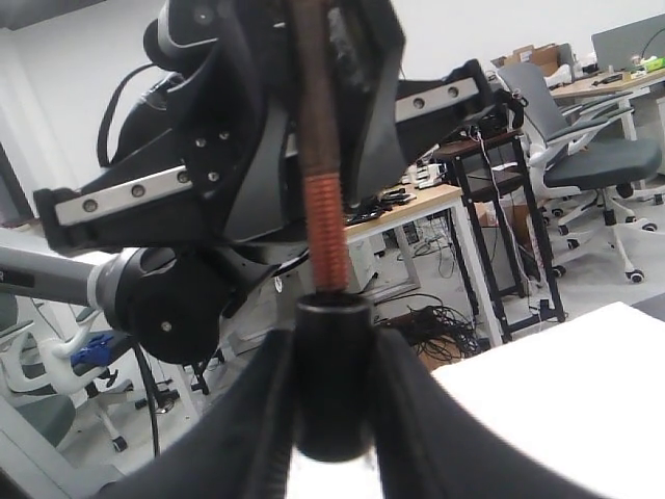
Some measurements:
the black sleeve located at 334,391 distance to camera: 10.6 cm
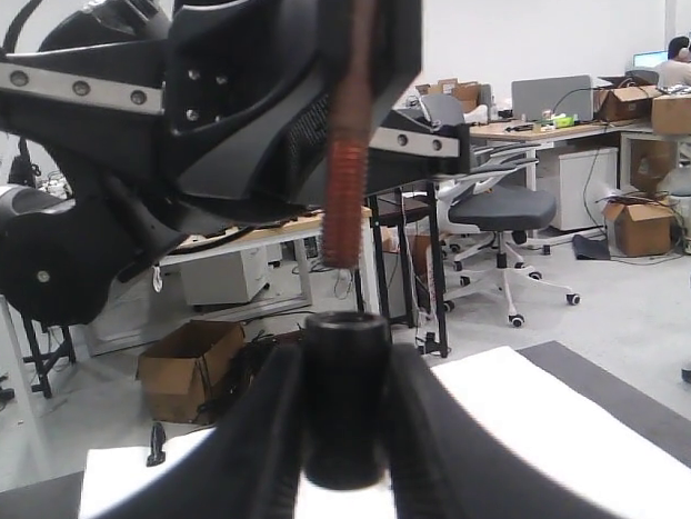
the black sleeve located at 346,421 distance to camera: 10.8 cm
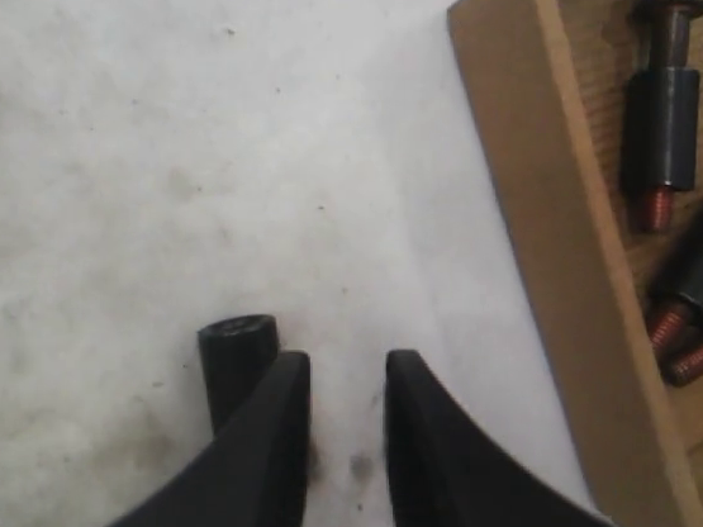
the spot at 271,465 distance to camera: 8.1 cm
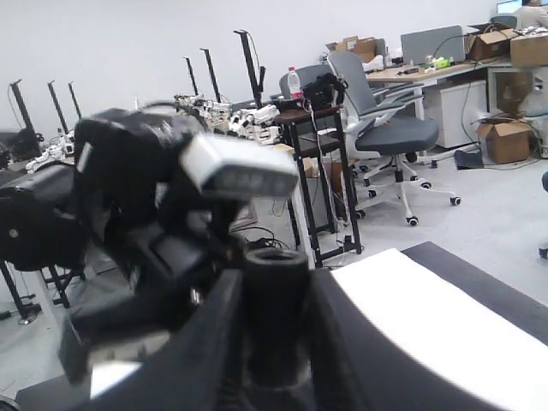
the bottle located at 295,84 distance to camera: 231.2 cm
